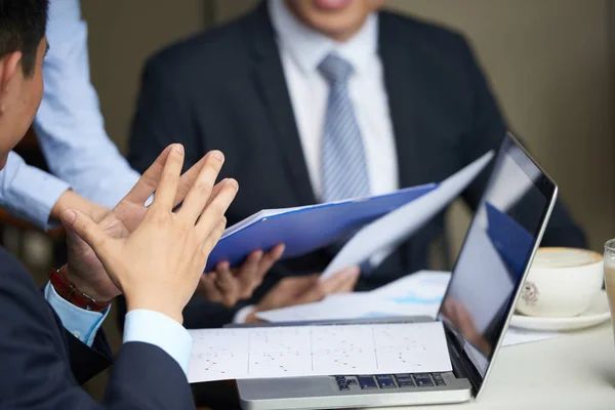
Estimate how far the spot at (267, 117) lies from the white saucer seen at (567, 323) in the physical scene.

0.89 meters

Quick one: depth of the blue folder?

1.71 meters

Guess how far the white saucer is from the lens.

1.66 meters

Estimate depth: the laptop keyboard.

1.47 meters

How far away from the viewer does the spot at (137, 321) sit?

1.35 meters

